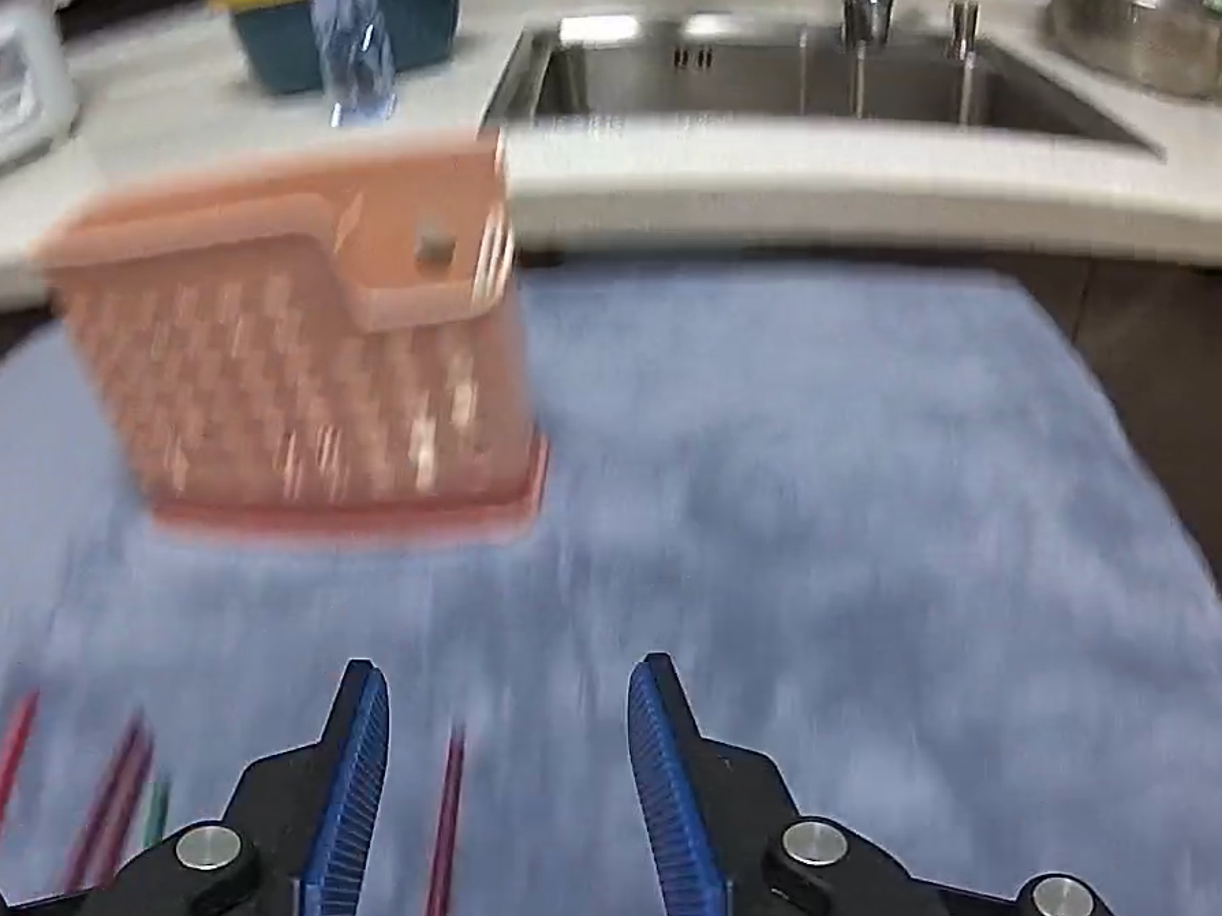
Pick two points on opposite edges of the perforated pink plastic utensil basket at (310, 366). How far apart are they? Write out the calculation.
True size: about 15.6 cm
Opposite edges: (264, 162), (318, 537)
Apparent size = sqrt((318 - 264)^2 + (537 - 162)^2) = 379 px
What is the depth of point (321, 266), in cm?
27.0
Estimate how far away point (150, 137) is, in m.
0.760
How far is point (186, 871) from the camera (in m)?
0.073
